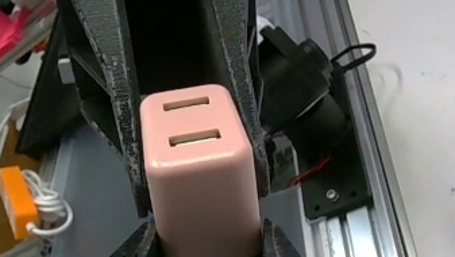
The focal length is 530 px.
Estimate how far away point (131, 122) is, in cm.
15.4
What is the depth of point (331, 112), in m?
0.536
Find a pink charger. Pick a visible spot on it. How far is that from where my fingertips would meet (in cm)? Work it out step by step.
Where the fingertips would meet: pixel (211, 233), depth ≈ 14.9 cm
Pink charger: pixel (200, 169), depth ≈ 12.1 cm
Forward = object depth - fingertip depth = 12.1 - 14.9 = -2.8 cm
Right of the fingertips ≈ -0.2 cm
Down from the fingertips ≈ -1.8 cm
Total distance = √(forward² + right² + down²) = √((-2.8)² + (-0.2)² + (-1.8)²) = 3.3 cm
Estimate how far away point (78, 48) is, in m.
0.185
